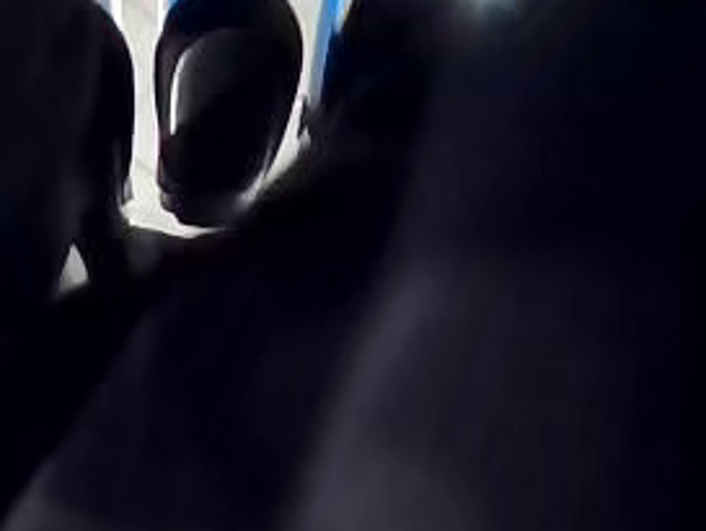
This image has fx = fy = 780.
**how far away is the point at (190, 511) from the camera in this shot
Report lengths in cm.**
Roughly 6.6 centimetres.

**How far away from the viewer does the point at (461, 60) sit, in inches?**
Approximately 3.4 inches.

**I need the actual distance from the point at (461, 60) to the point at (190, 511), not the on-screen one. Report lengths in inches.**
That's roughly 2.1 inches.

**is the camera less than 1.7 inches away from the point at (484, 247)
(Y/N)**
N

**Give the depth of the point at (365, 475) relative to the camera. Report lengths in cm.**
It's about 6.6 centimetres away.

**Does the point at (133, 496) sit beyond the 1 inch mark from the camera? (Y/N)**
Y

